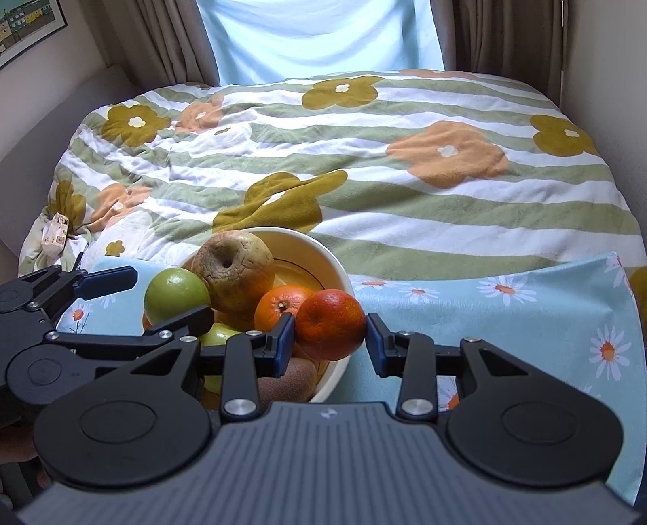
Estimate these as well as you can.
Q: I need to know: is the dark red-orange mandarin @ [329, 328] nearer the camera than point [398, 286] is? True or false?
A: True
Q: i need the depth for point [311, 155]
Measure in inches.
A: 28.7 inches
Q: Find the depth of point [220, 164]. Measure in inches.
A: 31.6 inches
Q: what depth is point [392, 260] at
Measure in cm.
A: 49.1 centimeters
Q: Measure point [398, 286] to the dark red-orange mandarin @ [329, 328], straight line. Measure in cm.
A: 16.2 centimeters
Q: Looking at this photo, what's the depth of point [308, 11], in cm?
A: 105.6 centimeters
